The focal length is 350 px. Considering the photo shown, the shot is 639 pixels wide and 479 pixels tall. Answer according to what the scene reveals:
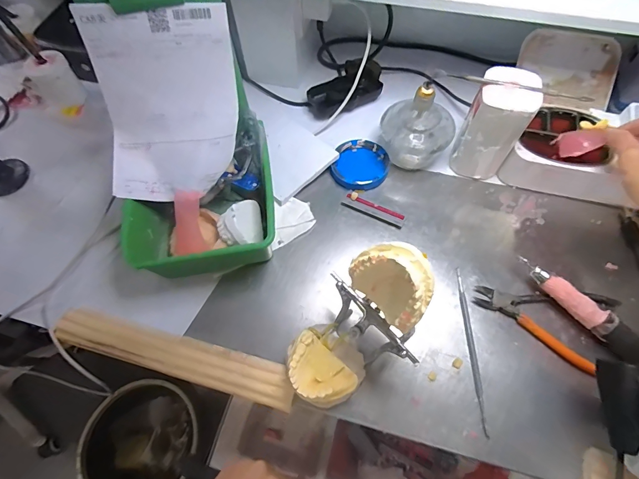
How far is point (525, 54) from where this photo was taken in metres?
0.49

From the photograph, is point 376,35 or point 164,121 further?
point 376,35

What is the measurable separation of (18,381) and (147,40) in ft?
3.84

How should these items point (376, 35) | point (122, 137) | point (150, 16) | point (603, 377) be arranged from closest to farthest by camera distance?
point (603, 377), point (150, 16), point (122, 137), point (376, 35)

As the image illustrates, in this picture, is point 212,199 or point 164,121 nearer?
point 164,121

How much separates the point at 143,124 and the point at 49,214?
0.20 meters

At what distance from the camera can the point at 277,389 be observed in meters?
0.36

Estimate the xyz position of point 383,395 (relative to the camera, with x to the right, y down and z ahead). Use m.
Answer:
(0.064, 0.158, 0.358)

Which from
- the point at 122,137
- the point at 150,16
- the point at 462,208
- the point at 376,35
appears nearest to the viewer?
the point at 150,16

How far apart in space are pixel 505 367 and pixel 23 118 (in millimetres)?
739

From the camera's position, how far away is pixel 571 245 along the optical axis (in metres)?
0.42

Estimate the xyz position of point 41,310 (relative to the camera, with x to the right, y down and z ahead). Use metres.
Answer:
(-0.325, 0.083, 0.411)

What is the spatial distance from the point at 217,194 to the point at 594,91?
0.52 metres

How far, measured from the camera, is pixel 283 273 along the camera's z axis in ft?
1.38

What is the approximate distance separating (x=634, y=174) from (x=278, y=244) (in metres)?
0.37

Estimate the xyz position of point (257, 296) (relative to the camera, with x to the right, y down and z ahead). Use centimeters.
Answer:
(-7.2, 6.7, 41.3)

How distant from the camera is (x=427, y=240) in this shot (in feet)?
1.42

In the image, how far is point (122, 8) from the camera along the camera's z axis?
1.127ft

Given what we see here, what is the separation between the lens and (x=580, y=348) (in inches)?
14.56

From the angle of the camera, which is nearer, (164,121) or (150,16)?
(150,16)

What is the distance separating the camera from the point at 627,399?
0.940 ft

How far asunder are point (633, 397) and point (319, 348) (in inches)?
10.34

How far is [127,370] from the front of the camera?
3.686 feet
